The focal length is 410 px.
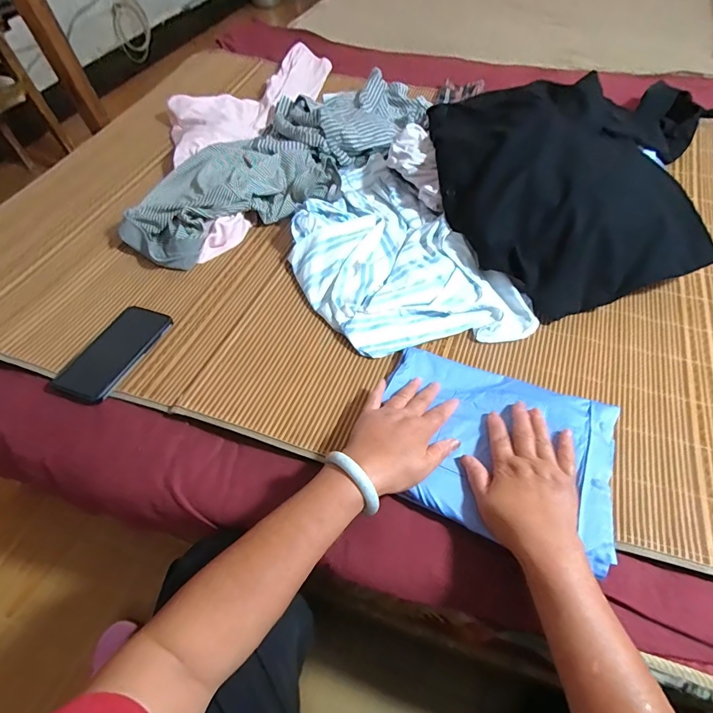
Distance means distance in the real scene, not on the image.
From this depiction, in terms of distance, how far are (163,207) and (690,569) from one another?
2.823ft

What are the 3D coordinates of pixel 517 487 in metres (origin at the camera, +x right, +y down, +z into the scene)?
(0.160, 0.131, 0.384)

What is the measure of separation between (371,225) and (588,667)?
2.047 ft

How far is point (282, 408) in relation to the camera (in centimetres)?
53.1

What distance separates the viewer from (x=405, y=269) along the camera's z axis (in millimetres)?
628

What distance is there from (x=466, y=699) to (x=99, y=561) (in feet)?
2.531

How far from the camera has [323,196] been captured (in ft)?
2.555

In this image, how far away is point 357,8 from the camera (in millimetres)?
1344

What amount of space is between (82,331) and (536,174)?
2.250ft

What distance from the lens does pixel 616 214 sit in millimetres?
572

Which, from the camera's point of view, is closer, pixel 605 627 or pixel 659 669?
pixel 605 627

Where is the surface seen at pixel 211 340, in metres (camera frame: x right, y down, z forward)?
(-0.204, -0.019, 0.605)

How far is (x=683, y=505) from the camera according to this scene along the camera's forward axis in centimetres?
41.5

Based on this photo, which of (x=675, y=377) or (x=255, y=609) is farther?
(x=675, y=377)

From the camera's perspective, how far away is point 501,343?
57.7 cm

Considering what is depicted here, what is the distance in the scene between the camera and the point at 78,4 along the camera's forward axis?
69.31 inches

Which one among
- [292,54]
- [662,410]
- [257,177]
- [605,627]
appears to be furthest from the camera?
[292,54]

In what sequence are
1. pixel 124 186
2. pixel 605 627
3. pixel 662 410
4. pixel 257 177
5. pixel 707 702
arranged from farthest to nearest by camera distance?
pixel 124 186, pixel 257 177, pixel 662 410, pixel 707 702, pixel 605 627

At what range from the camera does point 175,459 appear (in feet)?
1.650

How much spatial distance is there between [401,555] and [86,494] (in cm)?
38.1

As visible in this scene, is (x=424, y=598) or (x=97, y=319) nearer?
(x=424, y=598)

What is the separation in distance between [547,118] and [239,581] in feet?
2.362

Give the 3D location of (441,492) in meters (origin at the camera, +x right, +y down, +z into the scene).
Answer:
(0.094, 0.150, 0.430)
